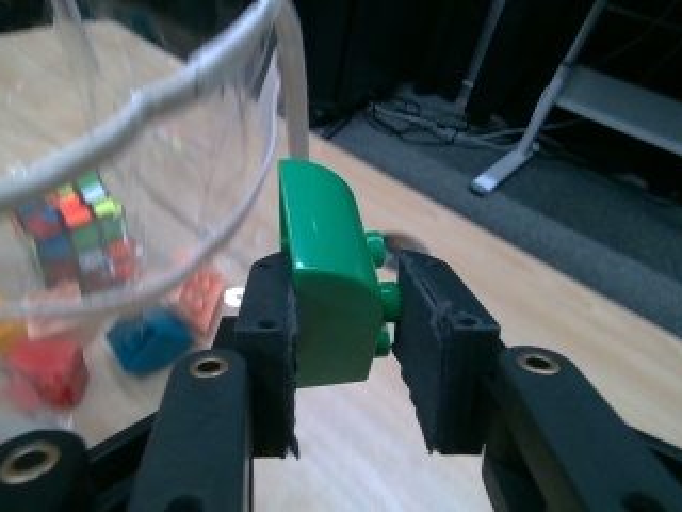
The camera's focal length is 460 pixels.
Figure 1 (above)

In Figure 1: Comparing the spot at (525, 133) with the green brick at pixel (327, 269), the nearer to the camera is the green brick at pixel (327, 269).
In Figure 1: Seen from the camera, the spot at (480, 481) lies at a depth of 26.1 cm.
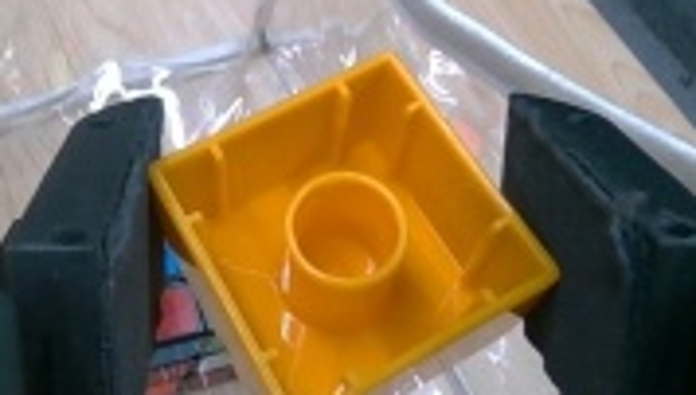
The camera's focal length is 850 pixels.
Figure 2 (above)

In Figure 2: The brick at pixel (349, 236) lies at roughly 10.1 cm from the camera.
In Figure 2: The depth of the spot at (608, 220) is 7.9 cm.
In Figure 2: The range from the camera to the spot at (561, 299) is 8.9 cm.
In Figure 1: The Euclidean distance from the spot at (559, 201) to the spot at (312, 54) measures 101.7 cm.
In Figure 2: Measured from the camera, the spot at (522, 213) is 9.7 cm away.
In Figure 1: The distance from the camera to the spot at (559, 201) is 171.4 cm.
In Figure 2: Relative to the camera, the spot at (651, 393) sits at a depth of 7.8 cm.
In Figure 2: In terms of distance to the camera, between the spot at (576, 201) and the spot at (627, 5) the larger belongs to the spot at (627, 5).
